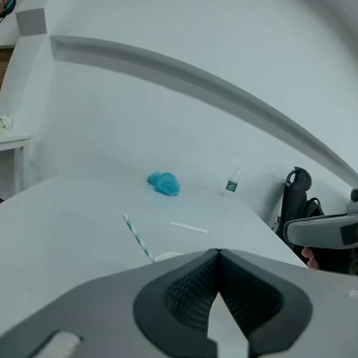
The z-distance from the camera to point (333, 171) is 46 in.
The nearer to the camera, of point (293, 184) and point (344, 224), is point (344, 224).
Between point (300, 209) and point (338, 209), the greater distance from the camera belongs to point (338, 209).
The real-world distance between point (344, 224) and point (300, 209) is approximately 37 in.
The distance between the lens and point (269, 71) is 31 in.
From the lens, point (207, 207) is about 27 in away.
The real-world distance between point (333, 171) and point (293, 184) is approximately 39 in.
